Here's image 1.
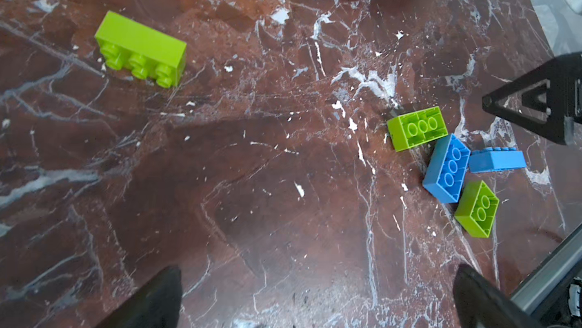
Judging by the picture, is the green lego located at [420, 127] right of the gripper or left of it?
Right
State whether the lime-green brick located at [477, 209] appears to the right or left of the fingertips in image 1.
Right
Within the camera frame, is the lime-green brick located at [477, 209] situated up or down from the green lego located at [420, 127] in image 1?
Down
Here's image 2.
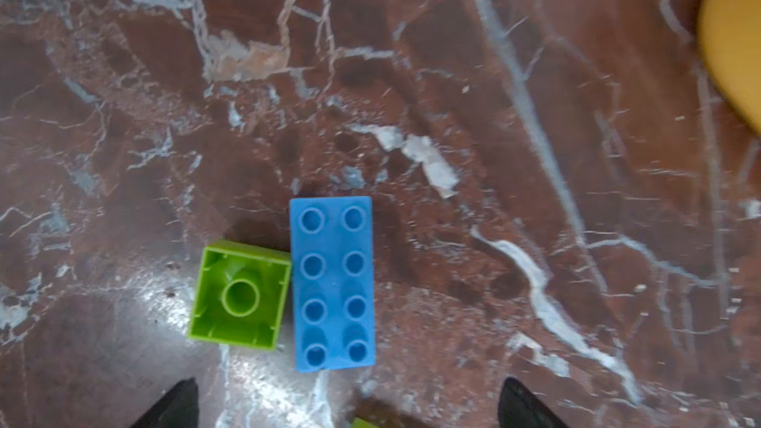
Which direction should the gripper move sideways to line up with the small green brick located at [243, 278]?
Left
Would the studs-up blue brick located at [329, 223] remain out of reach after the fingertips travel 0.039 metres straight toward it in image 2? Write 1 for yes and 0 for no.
1
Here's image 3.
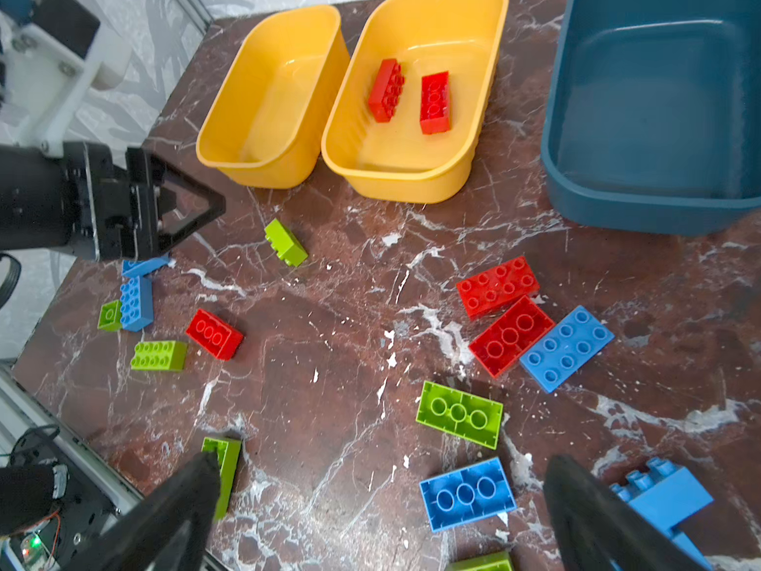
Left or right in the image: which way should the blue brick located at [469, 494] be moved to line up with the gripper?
Left
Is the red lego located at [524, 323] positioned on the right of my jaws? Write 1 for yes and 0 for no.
1
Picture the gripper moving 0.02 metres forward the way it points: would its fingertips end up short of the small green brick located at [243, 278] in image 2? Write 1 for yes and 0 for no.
1
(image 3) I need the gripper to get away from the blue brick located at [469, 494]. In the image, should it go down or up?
Up
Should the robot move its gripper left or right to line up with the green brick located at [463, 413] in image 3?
Right
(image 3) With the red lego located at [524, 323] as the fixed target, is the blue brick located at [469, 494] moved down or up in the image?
Up
